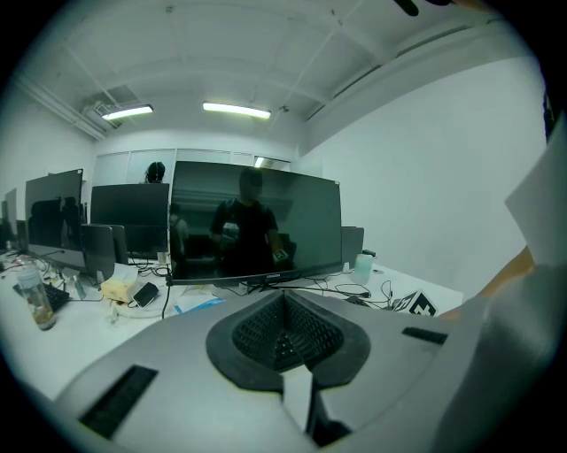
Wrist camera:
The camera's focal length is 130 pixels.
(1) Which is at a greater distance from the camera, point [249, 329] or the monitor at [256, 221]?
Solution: monitor at [256, 221]
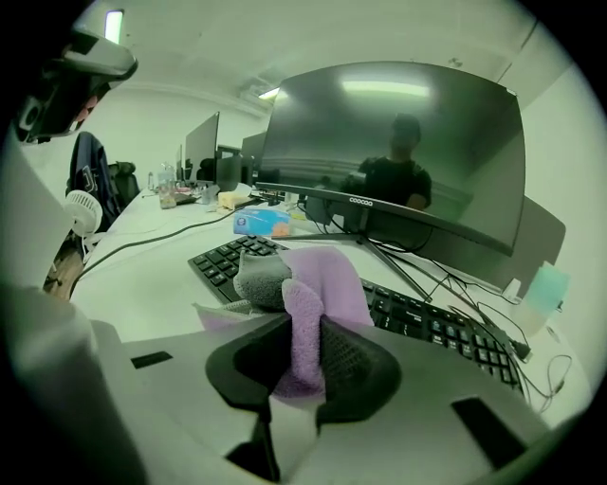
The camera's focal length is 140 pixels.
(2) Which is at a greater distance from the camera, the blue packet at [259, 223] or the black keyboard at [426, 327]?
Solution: blue packet
